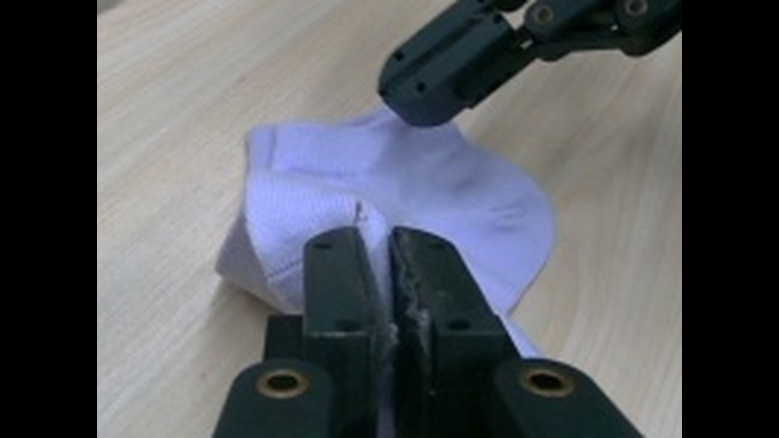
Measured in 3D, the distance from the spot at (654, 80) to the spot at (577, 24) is 159 mm.
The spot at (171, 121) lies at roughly 205 mm from the camera.
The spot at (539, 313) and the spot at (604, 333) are 24 mm apart.
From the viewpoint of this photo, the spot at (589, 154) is 269 mm away.
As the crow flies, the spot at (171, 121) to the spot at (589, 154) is 165 mm.
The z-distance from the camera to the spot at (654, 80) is 314 mm.
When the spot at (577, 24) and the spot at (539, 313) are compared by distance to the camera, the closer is the spot at (577, 24).
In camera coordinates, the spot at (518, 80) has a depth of 281 mm.
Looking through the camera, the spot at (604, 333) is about 218 mm away.
